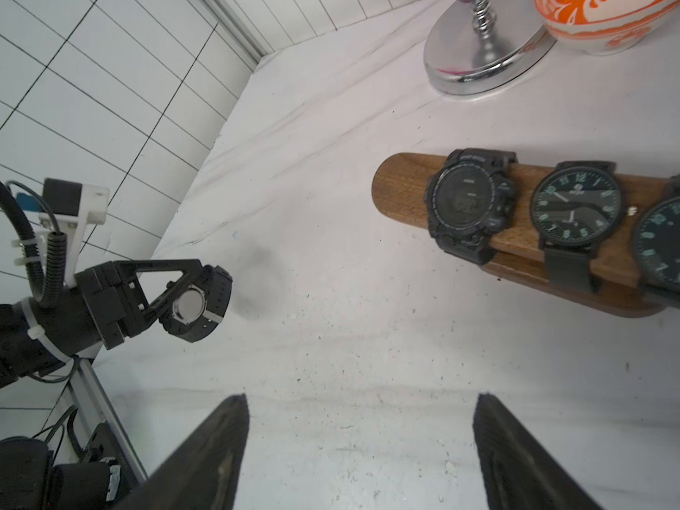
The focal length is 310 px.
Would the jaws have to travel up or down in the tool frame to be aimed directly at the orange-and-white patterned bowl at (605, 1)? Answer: The gripper should go up.
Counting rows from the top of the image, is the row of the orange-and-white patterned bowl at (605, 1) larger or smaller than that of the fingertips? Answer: The row number is smaller for the orange-and-white patterned bowl at (605, 1).
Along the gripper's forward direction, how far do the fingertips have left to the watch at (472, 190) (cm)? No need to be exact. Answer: Roughly 12 centimetres.
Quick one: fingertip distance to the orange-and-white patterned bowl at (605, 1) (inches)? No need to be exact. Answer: Estimated at 15 inches.
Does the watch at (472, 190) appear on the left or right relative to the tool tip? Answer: My answer: right.
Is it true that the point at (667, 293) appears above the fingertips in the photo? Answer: Yes.
